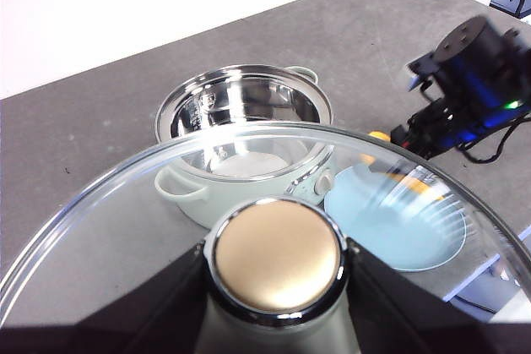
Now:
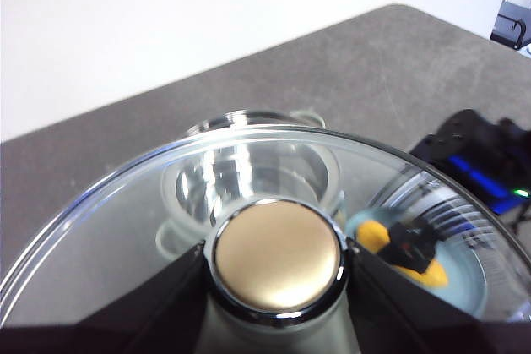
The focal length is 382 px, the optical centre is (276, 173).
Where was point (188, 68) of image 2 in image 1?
[184, 29]
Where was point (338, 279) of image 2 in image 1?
moved
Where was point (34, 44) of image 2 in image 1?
[30, 0]
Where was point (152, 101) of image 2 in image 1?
[148, 62]
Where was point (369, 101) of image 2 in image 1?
[363, 63]
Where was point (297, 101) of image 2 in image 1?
[292, 62]
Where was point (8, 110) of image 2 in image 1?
[5, 67]
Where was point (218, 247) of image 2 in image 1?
moved
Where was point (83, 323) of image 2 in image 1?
on the gripper
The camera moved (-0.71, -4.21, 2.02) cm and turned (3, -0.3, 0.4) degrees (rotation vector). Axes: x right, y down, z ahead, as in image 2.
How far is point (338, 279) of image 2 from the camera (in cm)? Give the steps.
Same point in image 1: it moved, so can't triangulate
Estimated depth ≈ 10.3 cm
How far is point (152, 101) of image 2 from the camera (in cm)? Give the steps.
Same point in image 1: (148, 62)
Lens distortion: small
Without the rotation = (148, 62) rotated by (-3, 0.3, -0.4) degrees = (151, 84)
Shift in y = 84 - 101 = -17 px
Pixels from centre = 84 - 173 = -89 px
Depth = (focal length * move down - pixels from centre * move ahead) / shift = (382 * (-4.21) - (-89) * 2.02) / (-17) = (-1608.22 - (-179.78)) / (-17) = -1428.44 / (-17) = 84.0 cm
